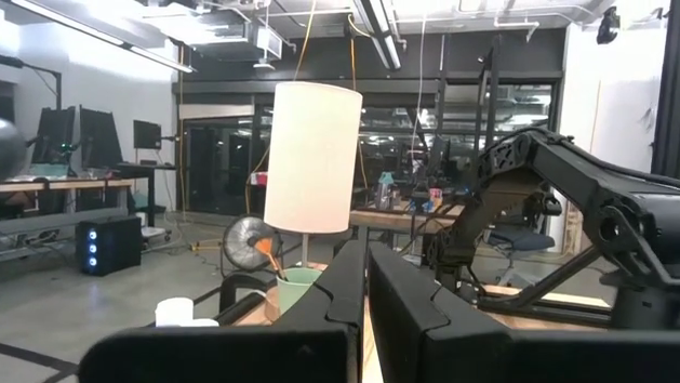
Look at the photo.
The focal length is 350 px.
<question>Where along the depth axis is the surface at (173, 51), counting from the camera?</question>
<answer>Approx. 468 cm.</answer>
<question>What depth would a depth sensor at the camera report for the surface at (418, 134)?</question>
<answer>Approx. 420 cm.</answer>
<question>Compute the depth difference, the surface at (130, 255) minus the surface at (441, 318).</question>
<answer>Approx. 321 cm.</answer>
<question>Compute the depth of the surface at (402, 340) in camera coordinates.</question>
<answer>Approx. 7 cm.</answer>
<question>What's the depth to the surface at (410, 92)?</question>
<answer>Approx. 433 cm.</answer>
